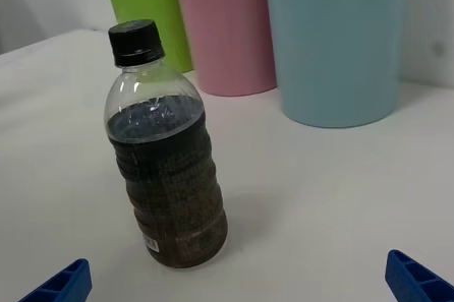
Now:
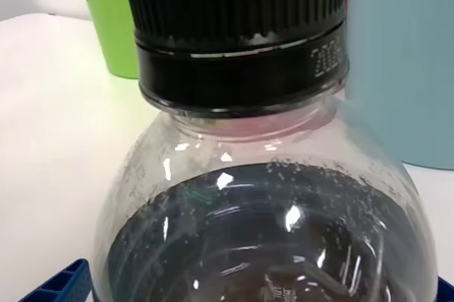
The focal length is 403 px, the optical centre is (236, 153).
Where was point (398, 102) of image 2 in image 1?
[296, 84]
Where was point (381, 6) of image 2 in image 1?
[280, 27]
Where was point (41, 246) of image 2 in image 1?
[85, 165]
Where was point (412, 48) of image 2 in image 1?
[297, 51]
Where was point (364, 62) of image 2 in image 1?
[279, 60]
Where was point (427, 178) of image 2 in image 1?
[314, 130]
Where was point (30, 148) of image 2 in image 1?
[78, 119]
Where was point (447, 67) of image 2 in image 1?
[315, 62]
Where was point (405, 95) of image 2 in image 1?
[298, 79]
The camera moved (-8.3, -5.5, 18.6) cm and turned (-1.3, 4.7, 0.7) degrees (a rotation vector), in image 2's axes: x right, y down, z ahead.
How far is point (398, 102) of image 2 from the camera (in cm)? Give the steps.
In image 1: (296, 84)
Lens distortion: small
With the camera's turn undone = (296, 84) rotated by (1.3, -4.7, -0.7) degrees = (262, 75)
Disparity in x = 262 - 398 = -136 px
Pixels from centre = 262 - 236 = 26 px
Depth = (focal length * move right - pixels from centre * move ahead) / disparity = (403 * (-8.3) - 26 * 18.6) / (-136) = (-3344.9 - 483.6) / (-136) = -3828.5 / (-136) = 28.2 cm
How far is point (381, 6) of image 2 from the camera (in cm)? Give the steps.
In image 1: (280, 27)
Lens distortion: small
With the camera's turn undone = (280, 27) rotated by (1.3, -4.7, -0.7) degrees = (245, 17)
Disparity in x = 245 - 381 = -136 px
Pixels from centre = 245 - 236 = 9 px
Depth = (focal length * move right - pixels from centre * move ahead) / disparity = (403 * (-8.3) - 9 * 18.6) / (-136) = (-3344.9 - 167.4) / (-136) = -3512.3 / (-136) = 25.8 cm
